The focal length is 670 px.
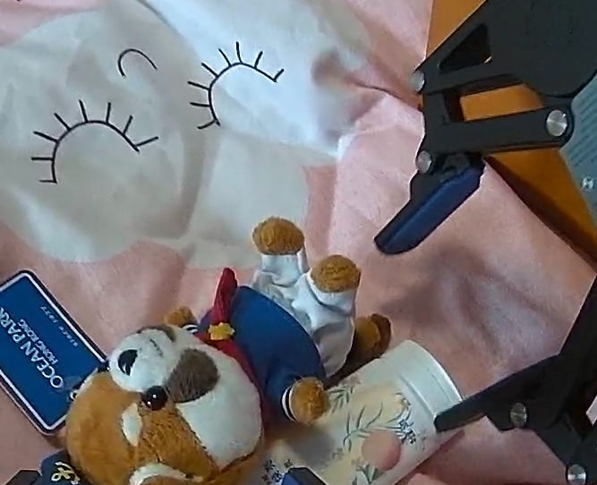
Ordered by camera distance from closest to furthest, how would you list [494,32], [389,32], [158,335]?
1. [494,32]
2. [158,335]
3. [389,32]

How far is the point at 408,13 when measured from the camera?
13.96 inches

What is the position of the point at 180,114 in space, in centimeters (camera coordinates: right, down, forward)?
(-5.7, -6.5, 32.9)

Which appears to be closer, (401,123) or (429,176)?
(429,176)

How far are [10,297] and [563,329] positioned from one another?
229 millimetres

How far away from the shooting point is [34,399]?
0.229 m

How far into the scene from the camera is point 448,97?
8.68 inches

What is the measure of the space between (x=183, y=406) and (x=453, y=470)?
116mm

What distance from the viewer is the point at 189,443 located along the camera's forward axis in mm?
195

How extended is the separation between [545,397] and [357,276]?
79 millimetres

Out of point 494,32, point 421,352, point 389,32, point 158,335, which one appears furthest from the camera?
point 389,32

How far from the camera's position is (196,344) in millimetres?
223

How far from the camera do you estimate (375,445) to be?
0.237 metres

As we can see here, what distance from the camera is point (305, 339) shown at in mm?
232

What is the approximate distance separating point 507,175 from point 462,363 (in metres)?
0.112

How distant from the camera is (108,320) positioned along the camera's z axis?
25.9 centimetres

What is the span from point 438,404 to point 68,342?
145 millimetres

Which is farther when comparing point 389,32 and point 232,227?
point 389,32

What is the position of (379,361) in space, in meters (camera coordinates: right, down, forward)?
(0.033, 0.046, 0.258)

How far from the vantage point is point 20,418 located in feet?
0.746

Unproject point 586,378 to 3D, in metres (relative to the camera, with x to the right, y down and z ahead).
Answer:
(0.082, 0.035, 0.173)

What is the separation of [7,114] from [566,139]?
0.792ft

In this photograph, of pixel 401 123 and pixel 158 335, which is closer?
pixel 158 335
